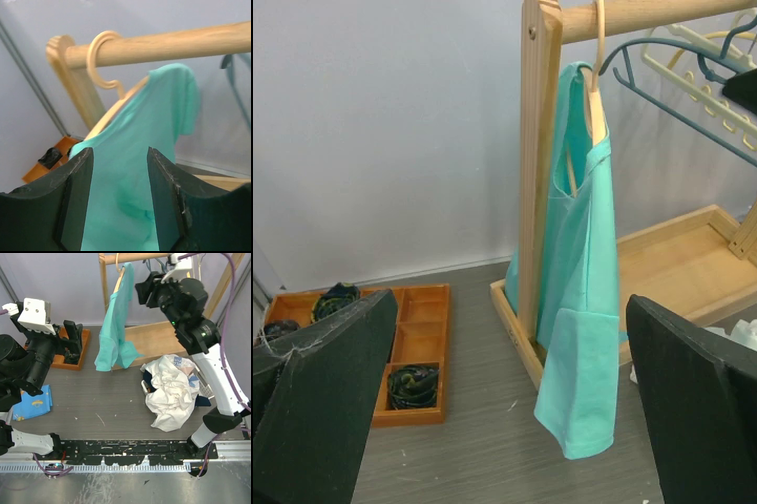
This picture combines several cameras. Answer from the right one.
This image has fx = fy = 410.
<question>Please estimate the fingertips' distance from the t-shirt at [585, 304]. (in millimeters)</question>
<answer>Estimated at 200 mm.</answer>
